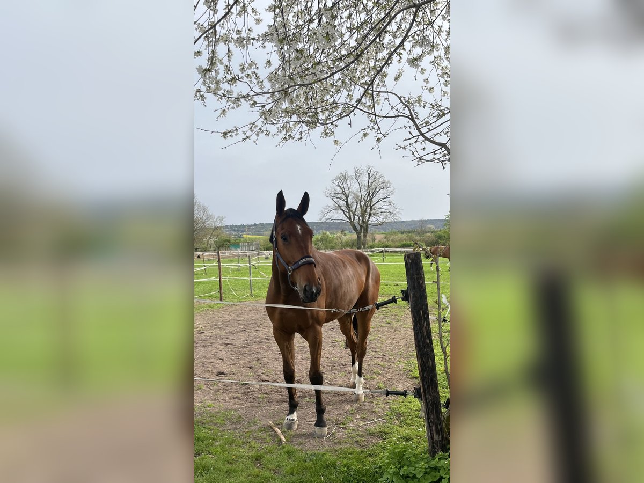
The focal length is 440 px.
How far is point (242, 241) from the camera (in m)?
3.460
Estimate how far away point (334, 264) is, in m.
3.734
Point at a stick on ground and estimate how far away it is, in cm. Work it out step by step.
Pixel: (361, 423)
Edge pixels: (338, 427), (383, 418)
Size in the image = √((383 - 338)² + (427 - 418)²) = 46 px
Actual size ≈ 41.1 cm
Depth = focal length · actual size / size in the image = 440 · 41.1 / 46 = 393.1 cm
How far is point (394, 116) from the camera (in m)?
3.472
